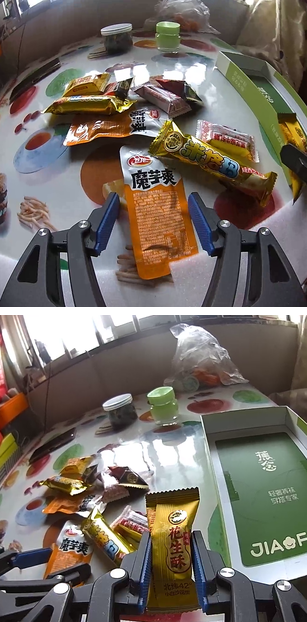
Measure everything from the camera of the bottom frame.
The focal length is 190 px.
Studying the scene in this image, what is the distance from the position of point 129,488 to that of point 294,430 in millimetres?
255

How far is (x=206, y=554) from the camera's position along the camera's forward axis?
3.41 inches

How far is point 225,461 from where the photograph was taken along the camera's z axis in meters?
0.228

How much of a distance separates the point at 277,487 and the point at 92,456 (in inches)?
12.35

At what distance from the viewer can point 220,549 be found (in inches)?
5.75

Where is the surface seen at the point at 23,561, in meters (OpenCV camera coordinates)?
(-0.145, 0.095, 0.151)

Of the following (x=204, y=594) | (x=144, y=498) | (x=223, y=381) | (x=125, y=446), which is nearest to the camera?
(x=204, y=594)

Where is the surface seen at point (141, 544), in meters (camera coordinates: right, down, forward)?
(-0.007, 0.042, 0.099)

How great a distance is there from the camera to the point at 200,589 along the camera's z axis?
68 mm

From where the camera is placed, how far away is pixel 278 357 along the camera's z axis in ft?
1.569

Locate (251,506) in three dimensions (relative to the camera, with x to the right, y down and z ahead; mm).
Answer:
(97, 36, 166)

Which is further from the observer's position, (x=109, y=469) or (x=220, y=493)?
(x=109, y=469)

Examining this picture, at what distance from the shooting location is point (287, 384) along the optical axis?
0.520m

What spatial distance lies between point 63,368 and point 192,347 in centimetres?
49.1

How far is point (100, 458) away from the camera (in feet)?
1.097

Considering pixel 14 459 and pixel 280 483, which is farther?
pixel 14 459

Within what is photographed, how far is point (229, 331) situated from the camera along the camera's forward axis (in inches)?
18.50

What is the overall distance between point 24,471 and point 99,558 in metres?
0.421

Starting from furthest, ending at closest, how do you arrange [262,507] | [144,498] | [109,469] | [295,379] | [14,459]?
[14,459] → [295,379] → [109,469] → [144,498] → [262,507]

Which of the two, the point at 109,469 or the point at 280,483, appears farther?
the point at 109,469

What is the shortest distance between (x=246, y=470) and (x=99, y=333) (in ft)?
2.164

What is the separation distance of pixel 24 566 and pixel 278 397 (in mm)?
763

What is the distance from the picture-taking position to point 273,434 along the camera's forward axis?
0.240 meters
